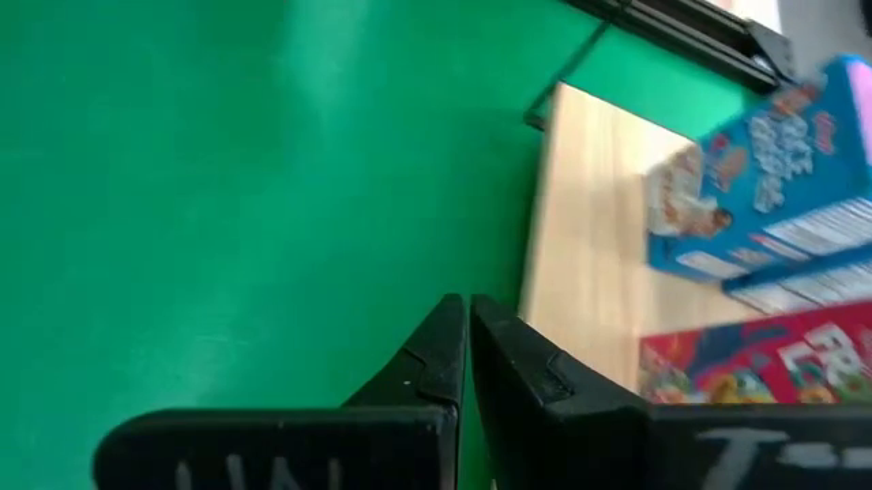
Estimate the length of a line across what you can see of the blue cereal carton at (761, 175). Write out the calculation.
Actual size ≈ 8.2 cm
Edge pixels: (747, 111), (782, 262)
Size in the image = sqrt((782 - 747)^2 + (262 - 111)^2) = 155 px
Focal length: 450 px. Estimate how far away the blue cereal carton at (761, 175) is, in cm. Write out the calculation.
Distance from the camera = focal length * actual size / size in the image = 450 * 8.2 / 155 = 23.8 cm
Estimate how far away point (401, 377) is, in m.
0.07
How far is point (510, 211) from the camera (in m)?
0.31
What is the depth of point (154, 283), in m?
0.23
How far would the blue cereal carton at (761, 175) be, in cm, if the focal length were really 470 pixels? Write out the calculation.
Distance from the camera = focal length * actual size / size in the image = 470 * 8.2 / 155 = 24.9 cm
